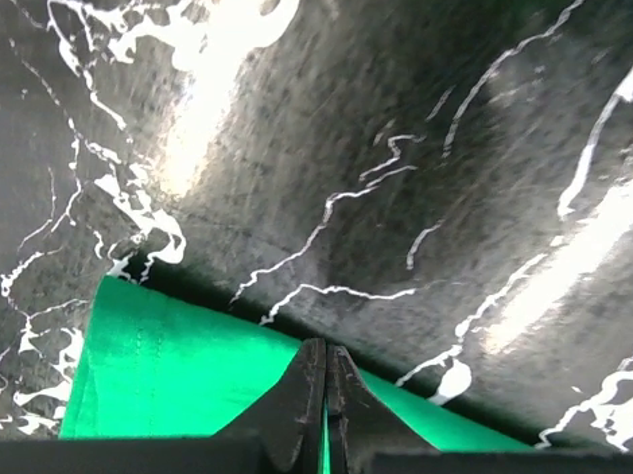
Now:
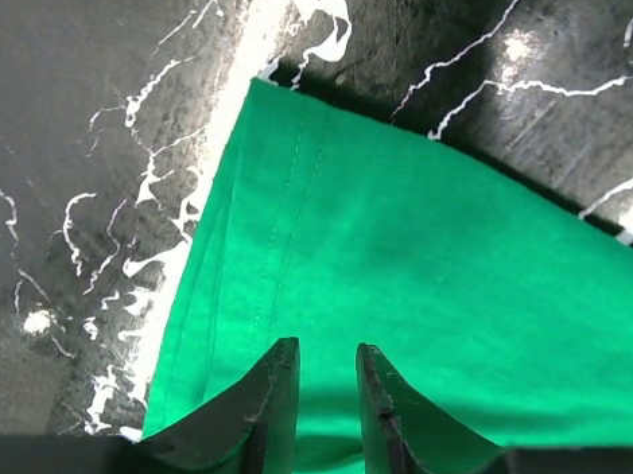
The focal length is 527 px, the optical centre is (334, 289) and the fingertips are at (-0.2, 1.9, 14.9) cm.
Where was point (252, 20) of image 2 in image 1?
[100, 230]
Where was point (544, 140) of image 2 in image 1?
[359, 328]
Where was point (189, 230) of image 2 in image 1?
[69, 374]
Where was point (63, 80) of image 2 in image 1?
out of view
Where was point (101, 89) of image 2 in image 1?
out of view
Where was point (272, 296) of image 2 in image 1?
[147, 431]
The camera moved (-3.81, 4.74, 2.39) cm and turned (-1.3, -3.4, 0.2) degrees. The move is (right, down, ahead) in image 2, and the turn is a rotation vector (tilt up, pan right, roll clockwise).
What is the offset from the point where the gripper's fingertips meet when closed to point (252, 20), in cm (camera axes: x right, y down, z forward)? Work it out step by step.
In image 1: (100, 230)
Lens distortion: small
With the camera's turn undone = (100, 230) rotated by (1.3, 3.4, -0.2) degrees = (136, 220)
Shift in y = 220 − 20 = 200 px
Pixels from centre = 220 − 289 = -69 px
Depth = (focal length × move down − pixels from centre × move ahead) ÷ shift = (527 × 4.74 − (-69) × 2.39) ÷ 200 = (2497.98 − (-164.91)) ÷ 200 = 2662.89 ÷ 200 = 13.3 cm
Right of the camera = (x − centre x) × depth ÷ focal length = (252 − 334) × 13.3 ÷ 527 = -2.1 cm
Down from the camera = (y − centre y) × depth ÷ focal length = (20 − 289) × 13.3 ÷ 527 = -6.8 cm
From the fingertips = (right, down, depth) − fingertips = (-2.1, -6.8, 13.3) − (-0.2, 1.9, 14.9) = (-1.9, -8.7, -1.6) cm
Between the fingers? no
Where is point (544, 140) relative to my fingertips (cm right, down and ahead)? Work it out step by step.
In image 1: (359, 328)
Lens distortion: small
With the camera's turn undone = (359, 328) rotated by (1.3, 3.4, -0.2) degrees = (391, 316)
Shift in y = 316 − 140 = 176 px
Pixels from centre = 316 − 289 = 27 px
Depth = (focal length × move down − pixels from centre × move ahead) ÷ shift = (527 × 4.74 − 27 × 2.39) ÷ 176 = (2497.98 − 64.53) ÷ 176 = 2433.45 ÷ 176 = 13.8 cm
Right of the camera = (x − centre x) × depth ÷ focal length = (544 − 334) × 13.8 ÷ 527 = 5.5 cm
Down from the camera = (y − centre y) × depth ÷ focal length = (140 − 289) × 13.8 ÷ 527 = -3.9 cm
From the fingertips = (right, down, depth) − fingertips = (5.5, -3.9, 13.8) − (-0.2, 1.9, 14.9) = (5.7, -5.8, -1.1) cm
Between the fingers? no
